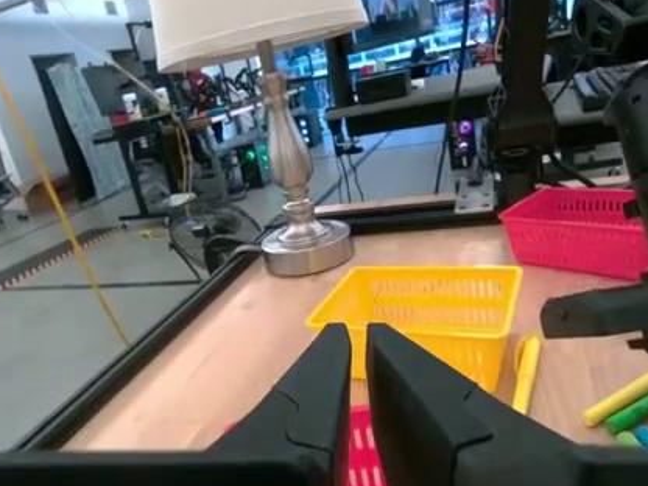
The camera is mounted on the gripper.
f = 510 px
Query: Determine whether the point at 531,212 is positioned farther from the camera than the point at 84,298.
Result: No
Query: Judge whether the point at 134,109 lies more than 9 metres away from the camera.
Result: No
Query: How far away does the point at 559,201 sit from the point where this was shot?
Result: 0.619 metres
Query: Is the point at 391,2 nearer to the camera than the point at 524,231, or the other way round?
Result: The point at 524,231
